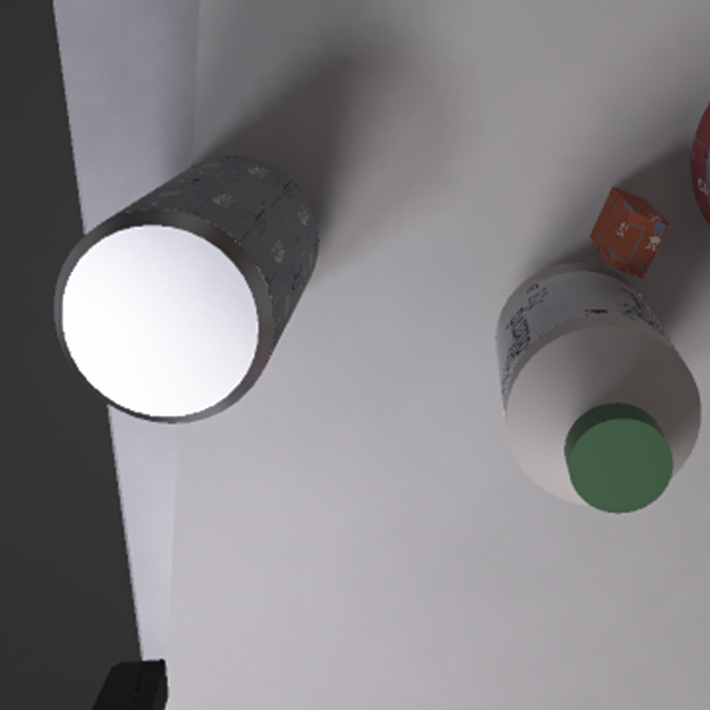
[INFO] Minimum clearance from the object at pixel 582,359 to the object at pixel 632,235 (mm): 9 mm
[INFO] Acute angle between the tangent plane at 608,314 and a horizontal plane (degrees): 90°
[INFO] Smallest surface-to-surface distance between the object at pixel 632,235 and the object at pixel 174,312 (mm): 105 mm
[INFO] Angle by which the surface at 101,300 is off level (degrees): 0°
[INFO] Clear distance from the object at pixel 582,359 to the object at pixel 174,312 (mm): 76 mm
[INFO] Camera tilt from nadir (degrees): 19°
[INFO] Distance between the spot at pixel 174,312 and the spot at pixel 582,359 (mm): 126 mm
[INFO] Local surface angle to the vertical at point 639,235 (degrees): 90°
